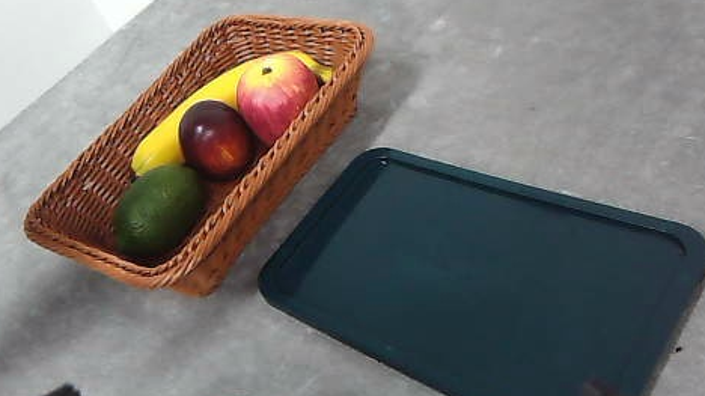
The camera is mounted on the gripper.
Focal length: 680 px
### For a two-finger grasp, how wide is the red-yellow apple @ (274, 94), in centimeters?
Roughly 6.6 cm.

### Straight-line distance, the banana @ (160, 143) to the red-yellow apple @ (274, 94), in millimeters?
About 113 mm, straight-line.

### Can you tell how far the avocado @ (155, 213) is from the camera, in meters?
About 0.514 m from the camera.

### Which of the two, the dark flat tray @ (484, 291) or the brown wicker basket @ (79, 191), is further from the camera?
The brown wicker basket is the more distant one.

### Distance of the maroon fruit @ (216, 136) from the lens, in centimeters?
Roughly 54.3 cm from the viewpoint.

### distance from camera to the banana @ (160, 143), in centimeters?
The banana @ (160, 143) sits about 57.8 cm away.

